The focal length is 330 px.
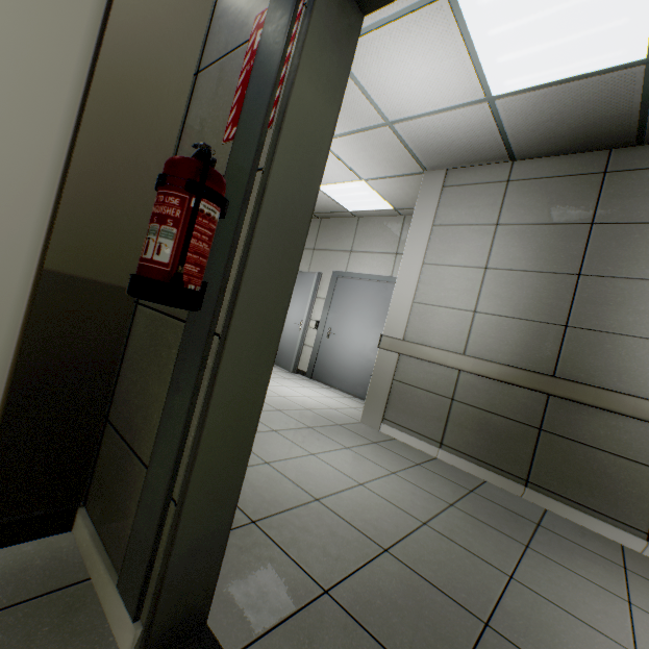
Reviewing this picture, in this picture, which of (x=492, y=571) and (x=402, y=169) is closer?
(x=492, y=571)

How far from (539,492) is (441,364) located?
55.9 inches

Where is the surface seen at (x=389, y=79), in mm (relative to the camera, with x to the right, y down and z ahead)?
(565, -2143, 2927)

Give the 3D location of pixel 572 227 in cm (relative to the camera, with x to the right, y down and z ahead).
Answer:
(235, -92, 318)

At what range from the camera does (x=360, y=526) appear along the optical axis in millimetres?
1903

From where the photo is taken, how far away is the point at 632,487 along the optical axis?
263 centimetres

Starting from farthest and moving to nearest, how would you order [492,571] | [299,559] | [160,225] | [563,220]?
1. [563,220]
2. [492,571]
3. [299,559]
4. [160,225]

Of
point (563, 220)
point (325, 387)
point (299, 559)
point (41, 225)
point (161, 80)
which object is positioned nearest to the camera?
point (41, 225)

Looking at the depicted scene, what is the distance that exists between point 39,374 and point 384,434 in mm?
3442

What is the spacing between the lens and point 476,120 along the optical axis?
314cm

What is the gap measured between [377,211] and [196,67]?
4919 mm

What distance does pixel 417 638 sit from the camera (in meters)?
1.26

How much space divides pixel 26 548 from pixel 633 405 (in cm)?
384

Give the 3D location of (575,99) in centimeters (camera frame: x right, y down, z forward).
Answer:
(198, -178, 265)

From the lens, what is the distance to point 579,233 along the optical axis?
313cm

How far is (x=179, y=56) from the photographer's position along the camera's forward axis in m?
1.33

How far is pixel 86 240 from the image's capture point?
1214 mm

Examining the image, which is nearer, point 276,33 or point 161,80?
point 276,33

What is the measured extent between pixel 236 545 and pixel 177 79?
1.99 m

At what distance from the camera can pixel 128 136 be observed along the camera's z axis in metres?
1.25

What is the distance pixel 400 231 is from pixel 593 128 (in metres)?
3.11

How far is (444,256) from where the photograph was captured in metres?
3.93

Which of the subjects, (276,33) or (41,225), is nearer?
(41,225)
